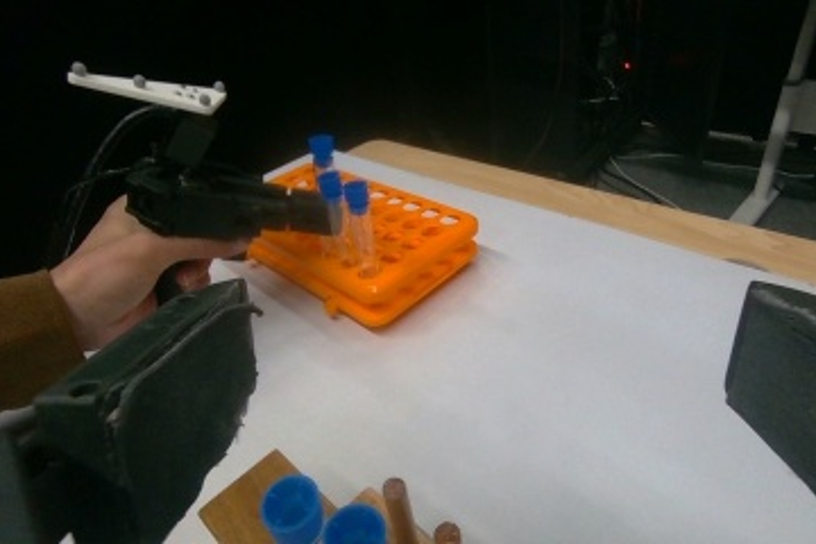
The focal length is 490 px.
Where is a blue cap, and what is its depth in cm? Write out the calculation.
Pixel: (291, 506)
Endpoints: (261, 508), (320, 508)
Span in the image = 320 - 261 = 59 px
True span ≈ 1.6 cm
Distance from the camera = focal length * true span / span in the image = 490 * 1.6 / 59 = 13.3 cm
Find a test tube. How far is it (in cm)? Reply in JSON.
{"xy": [357, 191], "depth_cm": 31.6}
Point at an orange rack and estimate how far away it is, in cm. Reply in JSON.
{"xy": [425, 232], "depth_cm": 40.2}
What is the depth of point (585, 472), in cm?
26.5
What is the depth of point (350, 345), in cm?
36.9
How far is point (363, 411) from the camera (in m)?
0.32
